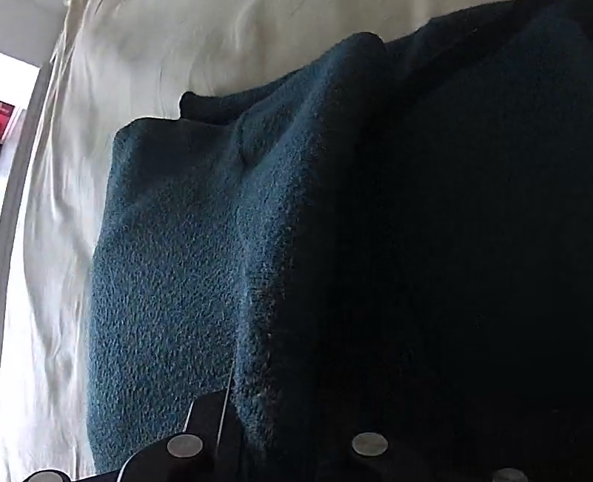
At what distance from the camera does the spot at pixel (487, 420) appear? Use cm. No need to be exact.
The spot at pixel (487, 420) sits about 12 cm away.
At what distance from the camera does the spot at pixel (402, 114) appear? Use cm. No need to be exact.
The spot at pixel (402, 114) sits about 15 cm away.
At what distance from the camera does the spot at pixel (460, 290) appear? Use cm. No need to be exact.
The spot at pixel (460, 290) sits about 13 cm away.
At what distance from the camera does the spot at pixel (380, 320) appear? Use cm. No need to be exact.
The spot at pixel (380, 320) sits about 14 cm away.
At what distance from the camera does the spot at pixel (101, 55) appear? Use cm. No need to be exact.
The spot at pixel (101, 55) sits about 66 cm away.
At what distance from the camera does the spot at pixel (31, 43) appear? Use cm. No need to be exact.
The spot at pixel (31, 43) sits about 202 cm away.
